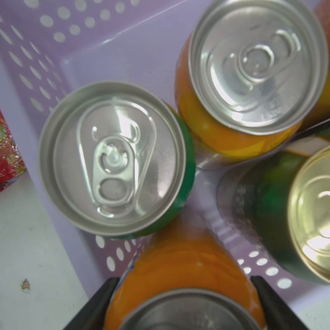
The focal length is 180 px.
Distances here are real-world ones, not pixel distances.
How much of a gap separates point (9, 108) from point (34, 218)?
120mm

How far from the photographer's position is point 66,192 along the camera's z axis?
0.239ft

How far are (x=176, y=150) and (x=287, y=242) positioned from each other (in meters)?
0.058

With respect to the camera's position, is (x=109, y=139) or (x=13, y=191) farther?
(x=13, y=191)

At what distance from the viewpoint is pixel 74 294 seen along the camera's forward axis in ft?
0.594

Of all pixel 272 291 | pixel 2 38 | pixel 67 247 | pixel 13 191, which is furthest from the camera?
pixel 13 191

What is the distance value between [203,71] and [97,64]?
15.9 cm

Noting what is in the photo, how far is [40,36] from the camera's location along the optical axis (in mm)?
165

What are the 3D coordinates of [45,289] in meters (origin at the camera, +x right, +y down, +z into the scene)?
(-0.117, 0.116, 0.182)

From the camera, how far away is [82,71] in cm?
19.8

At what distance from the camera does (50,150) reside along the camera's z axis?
2.89 inches

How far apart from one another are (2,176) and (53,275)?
0.099 meters

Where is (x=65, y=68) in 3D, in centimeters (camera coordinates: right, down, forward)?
(-9.7, -8.8, 19.5)

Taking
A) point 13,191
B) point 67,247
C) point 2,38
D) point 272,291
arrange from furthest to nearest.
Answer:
point 13,191, point 2,38, point 67,247, point 272,291

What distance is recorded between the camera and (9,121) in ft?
0.356

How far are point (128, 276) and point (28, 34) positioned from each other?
18.3 cm

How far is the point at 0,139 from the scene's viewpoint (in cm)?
15.2

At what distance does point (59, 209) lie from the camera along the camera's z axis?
0.069m

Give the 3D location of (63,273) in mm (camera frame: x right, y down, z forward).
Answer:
(-99, 101, 183)

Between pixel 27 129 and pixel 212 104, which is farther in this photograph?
pixel 27 129

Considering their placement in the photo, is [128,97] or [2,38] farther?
[2,38]

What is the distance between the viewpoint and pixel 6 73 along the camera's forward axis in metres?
0.113

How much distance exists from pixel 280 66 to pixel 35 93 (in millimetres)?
142
